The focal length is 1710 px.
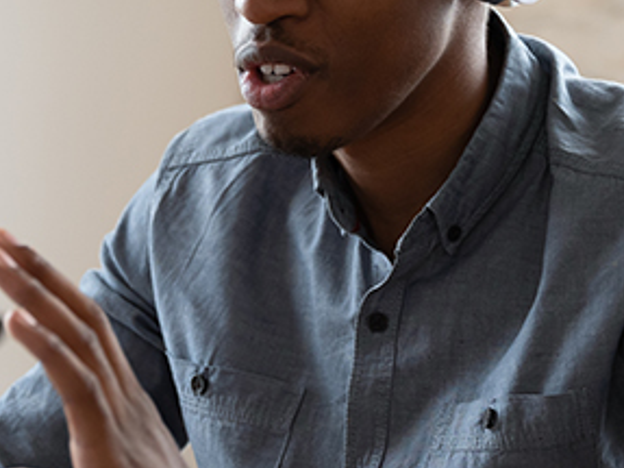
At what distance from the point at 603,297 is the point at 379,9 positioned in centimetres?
26

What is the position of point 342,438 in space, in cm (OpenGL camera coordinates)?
(2, -14, -120)

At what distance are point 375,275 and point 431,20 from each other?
0.19 m

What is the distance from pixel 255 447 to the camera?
4.08ft

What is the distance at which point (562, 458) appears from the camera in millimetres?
1115

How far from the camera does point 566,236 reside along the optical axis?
1.15 metres

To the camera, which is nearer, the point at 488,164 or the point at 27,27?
the point at 488,164

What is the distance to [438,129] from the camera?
1.29m

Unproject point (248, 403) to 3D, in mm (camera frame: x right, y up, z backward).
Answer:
(-46, -124, -1258)

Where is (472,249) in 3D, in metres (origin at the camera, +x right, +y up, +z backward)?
(0.11, -0.01, -1.21)

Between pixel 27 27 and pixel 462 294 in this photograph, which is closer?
pixel 462 294

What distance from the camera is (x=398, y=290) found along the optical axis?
121cm

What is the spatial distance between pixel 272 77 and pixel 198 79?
1934 millimetres

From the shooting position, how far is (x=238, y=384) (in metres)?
1.27

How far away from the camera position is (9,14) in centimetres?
277

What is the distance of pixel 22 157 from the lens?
110 inches

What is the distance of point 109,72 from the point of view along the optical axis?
9.67ft

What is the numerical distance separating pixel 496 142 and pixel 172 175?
31 cm

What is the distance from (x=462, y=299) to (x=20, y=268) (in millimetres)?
484

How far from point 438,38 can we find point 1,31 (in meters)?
1.62
